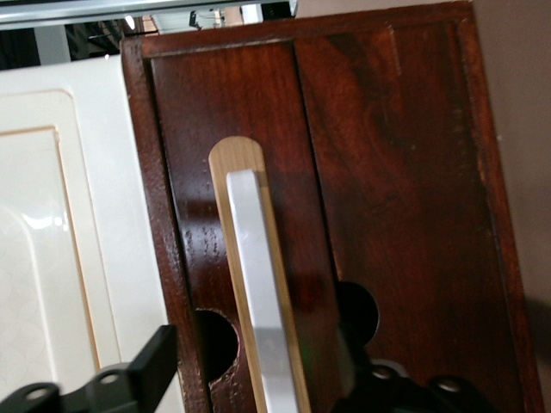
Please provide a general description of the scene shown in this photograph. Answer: The photograph shows a dark reddish-brown wooden panelled object with two dark rounded openings and a long white handle on a light wooden backing. A glossy white panel with a thin gold-coloured line stands to the left. Black gripper parts are visible along the lower edge of the view.
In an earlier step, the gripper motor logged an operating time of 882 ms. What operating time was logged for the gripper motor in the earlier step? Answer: The logged operating time was 882 ms.
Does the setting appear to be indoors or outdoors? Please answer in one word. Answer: Indoors
